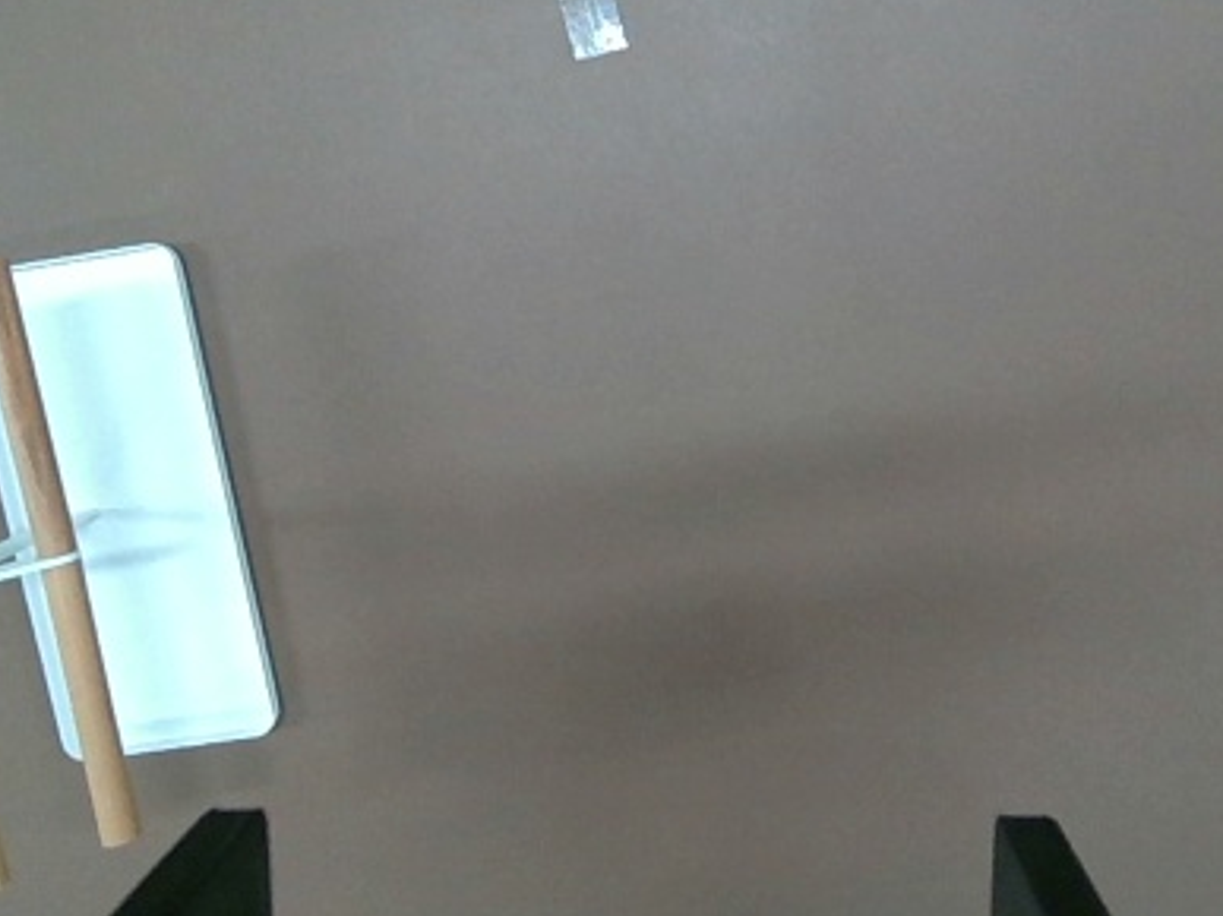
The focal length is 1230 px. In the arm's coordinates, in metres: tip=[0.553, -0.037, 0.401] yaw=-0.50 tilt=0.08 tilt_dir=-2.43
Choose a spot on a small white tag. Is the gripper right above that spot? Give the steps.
Small white tag: pixel (595, 30)
Going straight down, the gripper lands at: (718, 361)
Offset right in the picture: about -0.053 m
Offset up in the picture: about 0.150 m
Picture right, in the arm's axes = (cos(yaw), sin(yaw)) = (cos(-0.50), sin(-0.50)) = (0.878, -0.479)
Picture up, in the arm's axes = (-sin(yaw), cos(yaw)) = (0.479, 0.878)
Move = offset right * picture right + offset up * picture up = -0.053 * (0.878, -0.479) + 0.150 * (0.479, 0.878) = (0.025, 0.157) m
New position = tip + move = (0.553, -0.037) + (0.025, 0.157) = (0.578, 0.120) m
Length of the move = sqrt(0.025^2 + 0.157^2) = 0.159 m
Lined up (within 0.02 m)? 0.159 >= 0.02, so no
